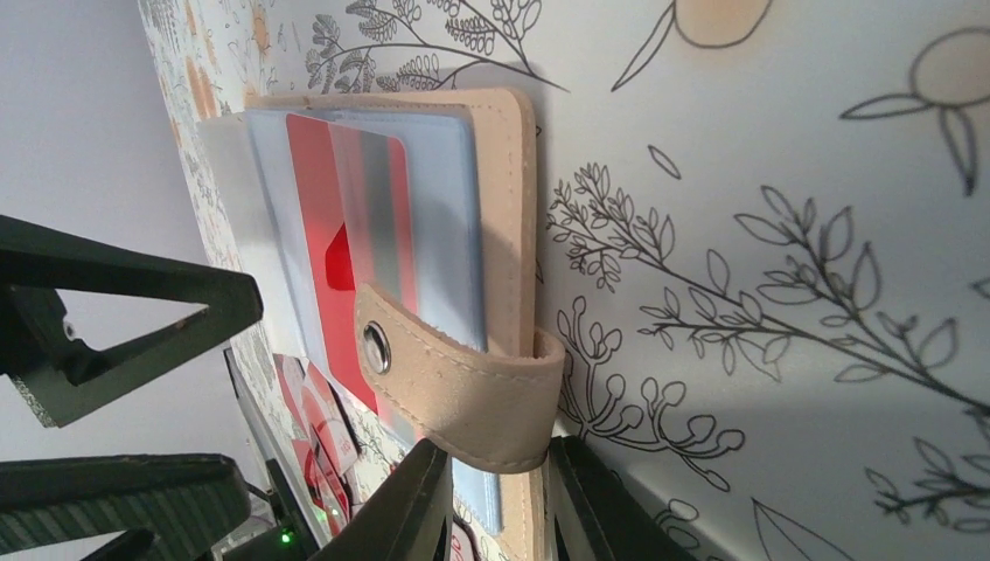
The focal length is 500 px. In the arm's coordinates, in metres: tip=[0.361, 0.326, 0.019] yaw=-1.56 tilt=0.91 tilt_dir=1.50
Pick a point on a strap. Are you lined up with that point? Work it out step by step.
Strap: pixel (475, 397)
Spot straight below the gripper: (527, 452)
Error right in the image ≈ 0.005 m (as if seen from straight overhead; perspective puts the point's pixel left of the landing spot)
Error up in the image ≈ 0.022 m
Image right, in the arm's axes = (cos(yaw), sin(yaw)) = (cos(-1.56), sin(-1.56)) = (0.011, -1.000)
Image up, in the arm's axes = (-sin(yaw), cos(yaw)) = (1.000, 0.011)
Move = error right · image right + error up · image up = 0.005 · (0.011, -1.000) + 0.022 · (1.000, 0.011) = (0.022, -0.005) m
Goal = tip + move = (0.361, 0.326) + (0.022, -0.005) = (0.383, 0.321) m
Distance to move = √(0.022² + (-0.005)²) = 0.023 m
Lined up (within 0.02 m)? 0.023 ≥ 0.02, so no
